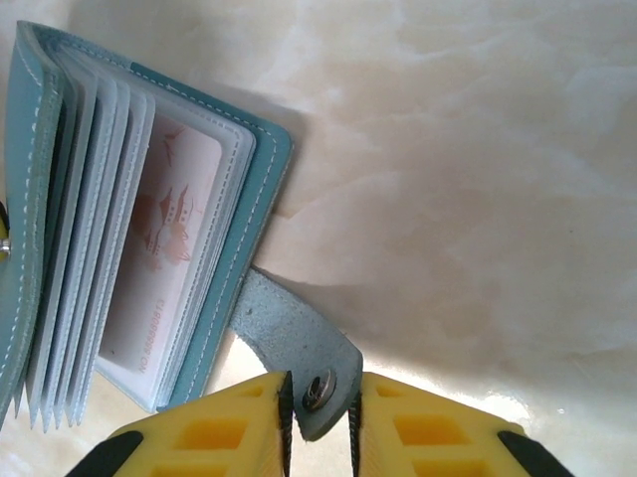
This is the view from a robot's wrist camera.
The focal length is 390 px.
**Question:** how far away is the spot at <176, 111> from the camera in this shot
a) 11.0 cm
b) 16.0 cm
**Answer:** a

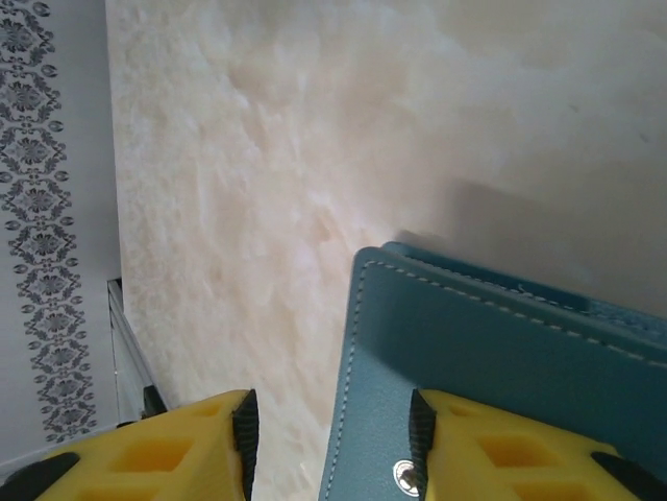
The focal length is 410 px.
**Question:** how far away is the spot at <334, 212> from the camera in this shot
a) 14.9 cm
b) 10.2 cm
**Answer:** a

